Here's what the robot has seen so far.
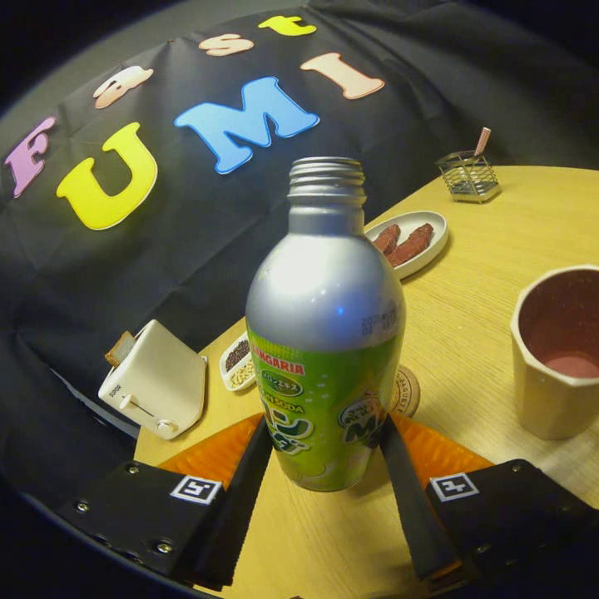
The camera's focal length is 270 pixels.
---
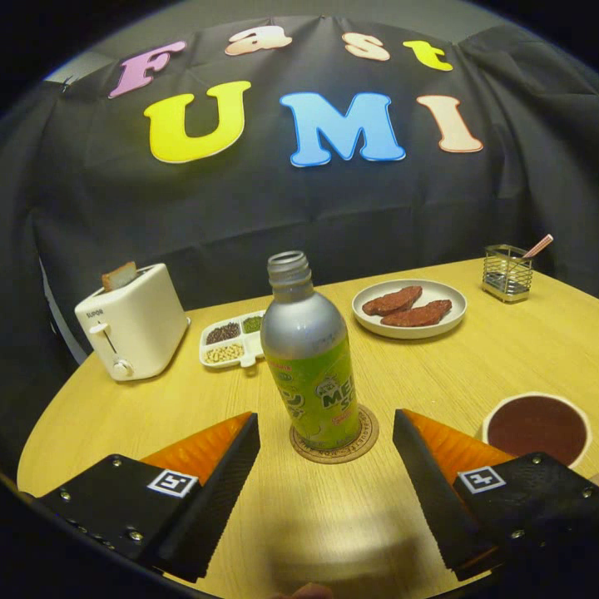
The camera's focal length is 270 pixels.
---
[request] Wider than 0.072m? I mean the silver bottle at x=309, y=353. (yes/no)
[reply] no
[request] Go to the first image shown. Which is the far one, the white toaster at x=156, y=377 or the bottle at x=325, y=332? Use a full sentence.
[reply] Looking at the white toaster at x=156, y=377 and the bottle at x=325, y=332, the one further back is the white toaster.
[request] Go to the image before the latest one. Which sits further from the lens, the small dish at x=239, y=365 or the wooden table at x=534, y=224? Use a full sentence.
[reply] Of the wooden table at x=534, y=224 and the small dish at x=239, y=365, the camera is farther from the small dish.
